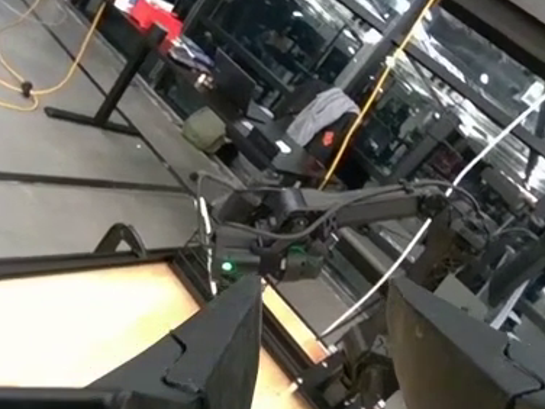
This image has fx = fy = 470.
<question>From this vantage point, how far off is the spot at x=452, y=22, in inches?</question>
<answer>134.1</answer>
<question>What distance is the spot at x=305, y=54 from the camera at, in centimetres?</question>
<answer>400.9</answer>
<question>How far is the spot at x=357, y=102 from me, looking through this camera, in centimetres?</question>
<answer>363.2</answer>
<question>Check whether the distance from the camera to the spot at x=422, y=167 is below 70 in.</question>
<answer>Yes</answer>
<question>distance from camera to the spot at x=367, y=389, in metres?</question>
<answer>0.765</answer>
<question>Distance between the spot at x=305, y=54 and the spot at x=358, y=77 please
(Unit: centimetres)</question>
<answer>60.8</answer>
